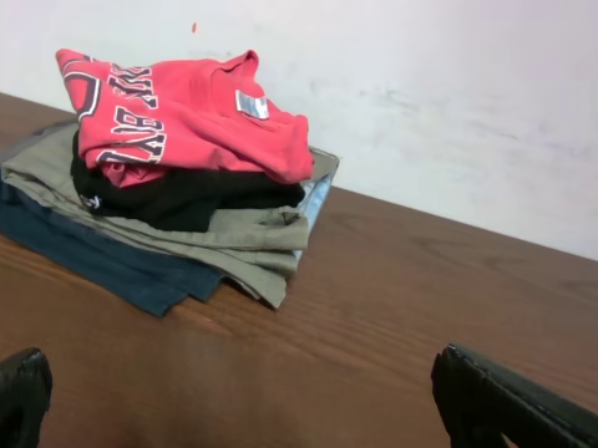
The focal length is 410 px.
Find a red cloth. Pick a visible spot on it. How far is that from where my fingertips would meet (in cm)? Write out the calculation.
Where the fingertips would meet: pixel (239, 368), depth ≈ 9.5 cm
Red cloth: pixel (161, 118), depth ≈ 35.6 cm
Ahead = object depth − fingertip depth = 35.6 − 9.5 = 26.1 cm
Right of the fingertips ≈ -7.2 cm
Down from the fingertips ≈ -12.7 cm
Total distance = √(ahead² + right² + down²) = √(26.1² + (-7.2)² + (-12.7)²) = 29.9 cm
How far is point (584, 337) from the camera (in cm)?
42.7
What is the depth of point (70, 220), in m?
0.355
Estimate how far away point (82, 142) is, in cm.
32.8
